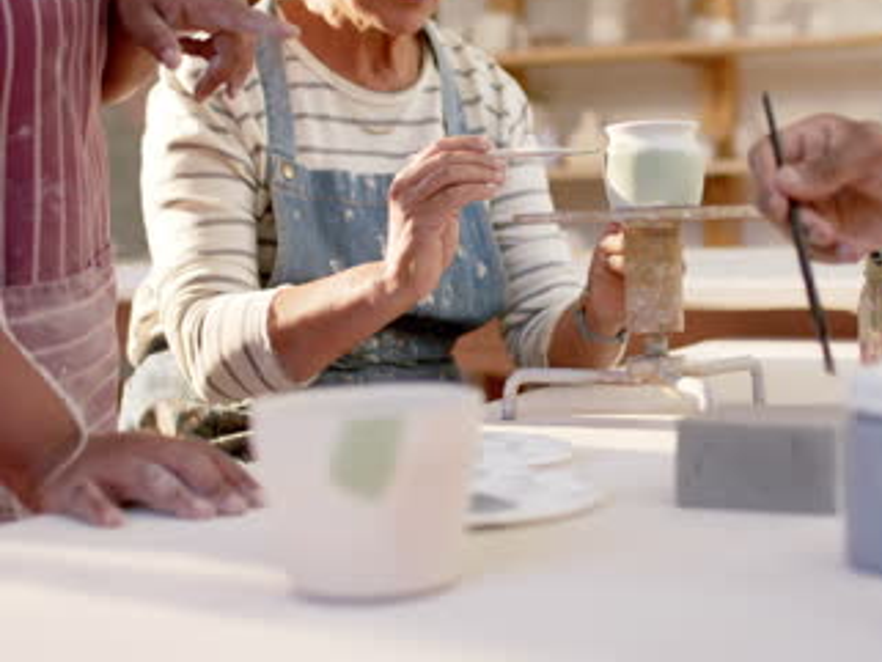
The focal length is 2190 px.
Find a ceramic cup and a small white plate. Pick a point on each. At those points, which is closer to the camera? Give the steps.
Ceramic cup: pixel (369, 487), depth ≈ 107.0 cm
Small white plate: pixel (531, 498), depth ≈ 131.4 cm
Comparison: 107.0 < 131.4
Answer: ceramic cup
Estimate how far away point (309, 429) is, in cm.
105.9
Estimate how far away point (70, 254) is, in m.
1.640
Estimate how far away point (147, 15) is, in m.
1.608
